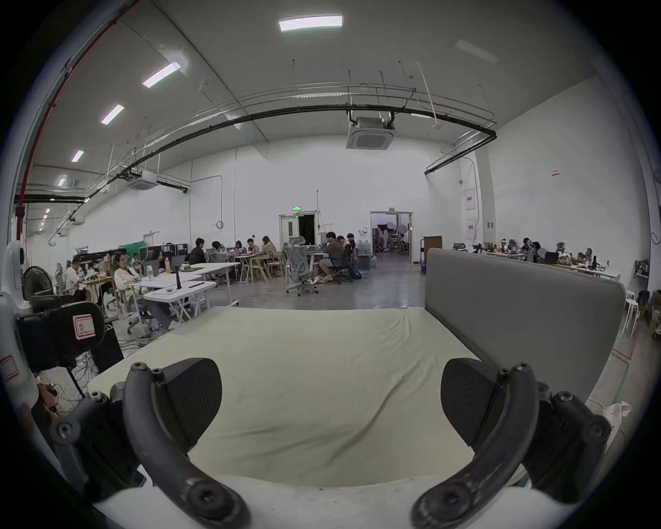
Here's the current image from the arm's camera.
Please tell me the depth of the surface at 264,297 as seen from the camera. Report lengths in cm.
About 379.0 cm.
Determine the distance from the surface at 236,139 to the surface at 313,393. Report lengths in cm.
About 869.6 cm.
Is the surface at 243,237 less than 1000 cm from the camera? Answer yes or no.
Yes.
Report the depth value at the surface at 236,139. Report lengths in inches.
About 246.6 in.
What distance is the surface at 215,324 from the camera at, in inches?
About 51.7 in.
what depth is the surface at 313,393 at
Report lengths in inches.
About 26.6 in.
